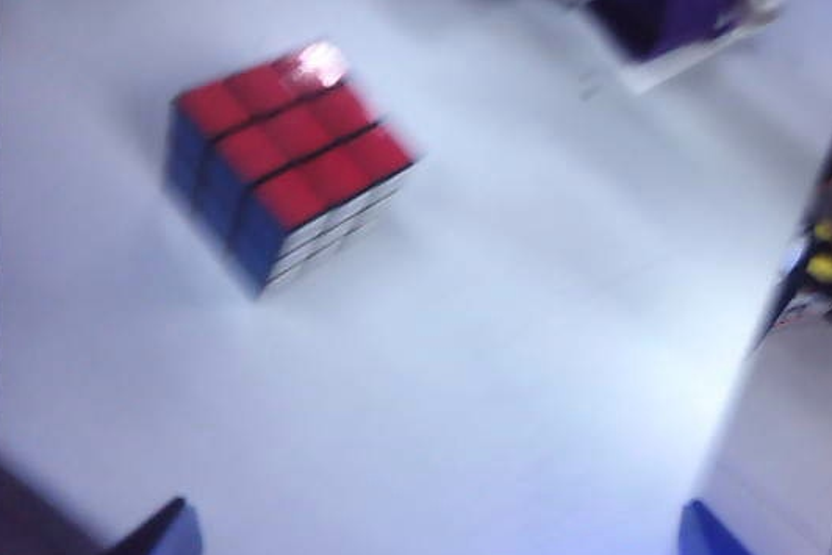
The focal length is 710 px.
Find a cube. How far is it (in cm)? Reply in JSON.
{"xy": [283, 161], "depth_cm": 22.7}
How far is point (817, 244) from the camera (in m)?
0.929
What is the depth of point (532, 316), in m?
0.311
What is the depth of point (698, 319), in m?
0.355
